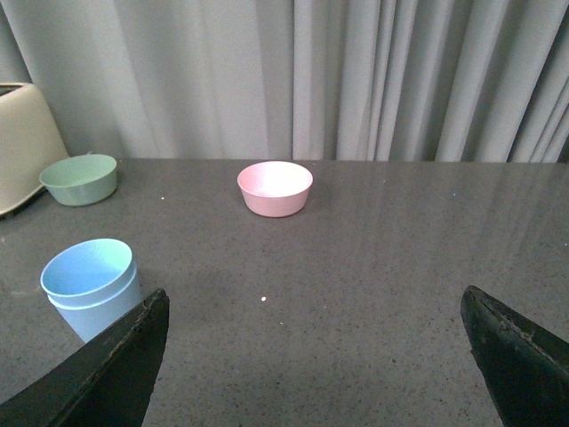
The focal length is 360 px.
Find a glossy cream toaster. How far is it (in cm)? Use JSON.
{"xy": [32, 146], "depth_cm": 60.3}
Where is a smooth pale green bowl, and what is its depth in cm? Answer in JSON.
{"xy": [92, 186], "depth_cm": 56.9}
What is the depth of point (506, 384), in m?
0.082
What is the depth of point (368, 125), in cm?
68.3
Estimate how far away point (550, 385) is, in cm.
7.0
